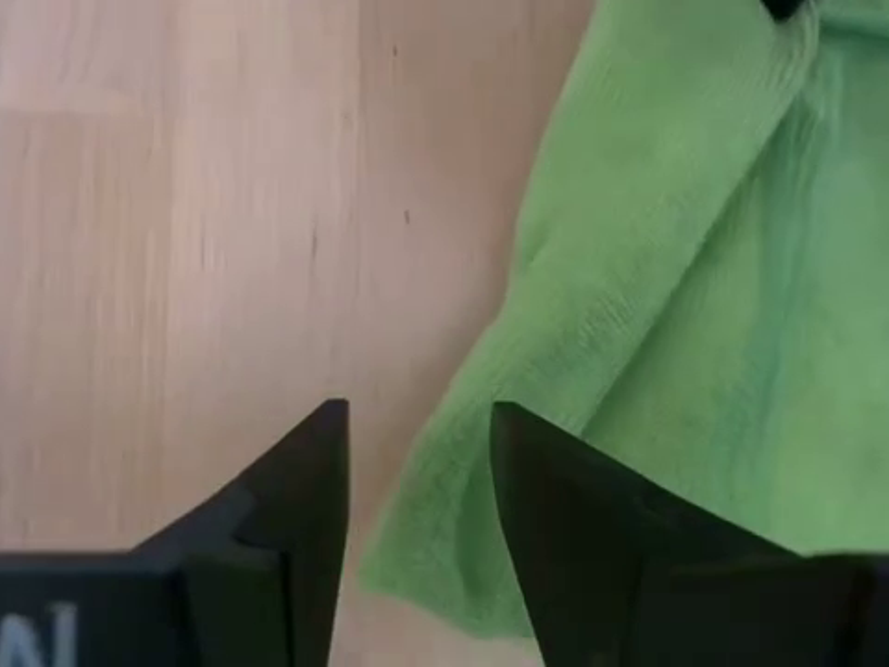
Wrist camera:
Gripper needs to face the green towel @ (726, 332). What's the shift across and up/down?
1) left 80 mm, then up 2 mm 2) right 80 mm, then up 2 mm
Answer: 2
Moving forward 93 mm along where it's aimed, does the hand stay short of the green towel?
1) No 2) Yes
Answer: 1
